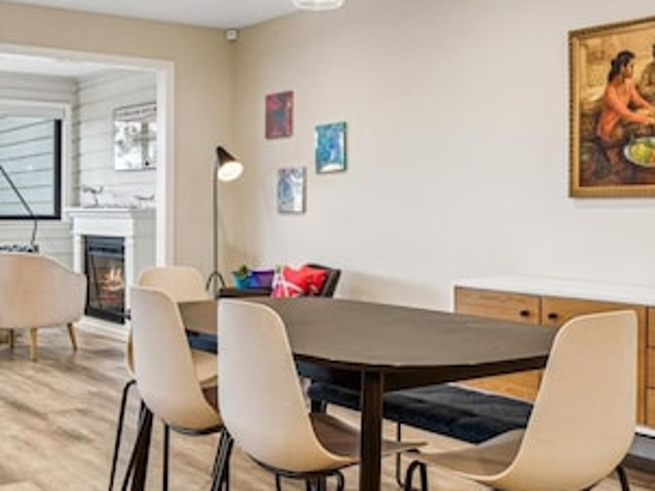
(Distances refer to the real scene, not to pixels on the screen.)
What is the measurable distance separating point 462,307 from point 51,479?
1.98m

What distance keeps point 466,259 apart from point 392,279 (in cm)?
63

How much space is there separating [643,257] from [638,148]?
18.9 inches

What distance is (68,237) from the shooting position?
31.3 feet

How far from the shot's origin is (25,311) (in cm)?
681

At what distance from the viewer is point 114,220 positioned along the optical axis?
26.3 ft

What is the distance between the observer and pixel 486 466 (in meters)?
2.45

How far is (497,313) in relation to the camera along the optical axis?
4407 mm

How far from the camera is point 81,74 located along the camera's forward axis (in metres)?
9.15

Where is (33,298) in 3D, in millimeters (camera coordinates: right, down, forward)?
(-2095, 380, 6825)

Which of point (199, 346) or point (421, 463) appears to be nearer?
point (421, 463)

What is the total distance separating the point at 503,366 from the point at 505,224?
2683 mm

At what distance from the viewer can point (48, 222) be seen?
9.50m

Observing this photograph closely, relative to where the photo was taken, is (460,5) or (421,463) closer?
(421,463)

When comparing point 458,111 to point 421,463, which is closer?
point 421,463

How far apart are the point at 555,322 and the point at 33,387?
3.26m

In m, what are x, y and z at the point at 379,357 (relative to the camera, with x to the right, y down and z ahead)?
(0.12, 0.27, 2.32)

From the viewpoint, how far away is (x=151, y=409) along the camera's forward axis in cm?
304

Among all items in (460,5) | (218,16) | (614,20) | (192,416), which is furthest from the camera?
(218,16)

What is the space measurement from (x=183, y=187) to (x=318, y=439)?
4.52 metres

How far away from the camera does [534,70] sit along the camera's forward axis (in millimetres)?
4818

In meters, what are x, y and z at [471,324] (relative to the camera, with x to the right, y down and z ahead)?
(0.44, 0.24, 2.99)

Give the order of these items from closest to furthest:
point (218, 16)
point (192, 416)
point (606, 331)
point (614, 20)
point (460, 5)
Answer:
point (606, 331) < point (192, 416) < point (614, 20) < point (460, 5) < point (218, 16)
